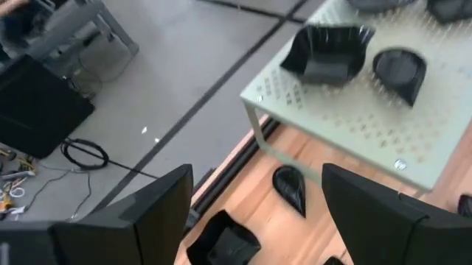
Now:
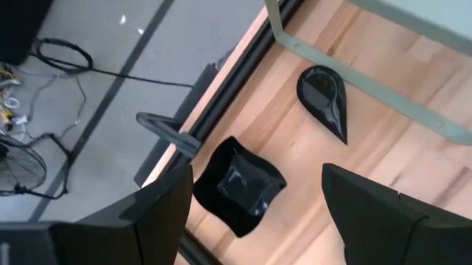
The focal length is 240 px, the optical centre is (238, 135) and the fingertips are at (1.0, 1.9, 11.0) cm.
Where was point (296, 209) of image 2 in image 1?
out of view
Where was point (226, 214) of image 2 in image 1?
out of view
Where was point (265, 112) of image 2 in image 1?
[250, 196]
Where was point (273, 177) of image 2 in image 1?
[252, 245]
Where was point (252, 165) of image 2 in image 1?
[237, 237]
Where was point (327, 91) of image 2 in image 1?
[292, 181]
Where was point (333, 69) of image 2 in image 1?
[297, 169]
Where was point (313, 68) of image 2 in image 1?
[284, 167]
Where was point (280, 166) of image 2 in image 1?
[258, 237]
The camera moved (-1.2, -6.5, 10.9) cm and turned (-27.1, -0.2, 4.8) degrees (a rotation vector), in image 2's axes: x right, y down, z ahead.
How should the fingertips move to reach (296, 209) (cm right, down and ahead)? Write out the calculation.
Match in image 1: out of view, so can't triangulate
Depth by eye ≈ 27.4 cm
Right of the camera ≈ 6.8 cm
Down from the camera ≈ 8.6 cm
From the fingertips = (right, down, depth) - fingertips = (6.8, 8.6, 27.4) - (1.0, 1.9, 11.0) = (5.8, 6.7, 16.4) cm
Between the fingers? no
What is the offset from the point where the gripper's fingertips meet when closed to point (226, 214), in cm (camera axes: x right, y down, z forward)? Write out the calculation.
Match in image 1: out of view, so can't triangulate
Depth by eye ≈ 28.3 cm
Right of the camera = (x - centre x) · depth / focal length = (226 - 238) · 28.3 / 240 = -1.4 cm
Down from the camera = (y - centre y) · depth / focal length = (214 - 135) · 28.3 / 240 = 9.3 cm
From the fingertips = (right, down, depth) - fingertips = (-1.4, 9.3, 28.3) - (1.0, 1.9, 11.0) = (-2.4, 7.4, 17.3) cm
Between the fingers? no
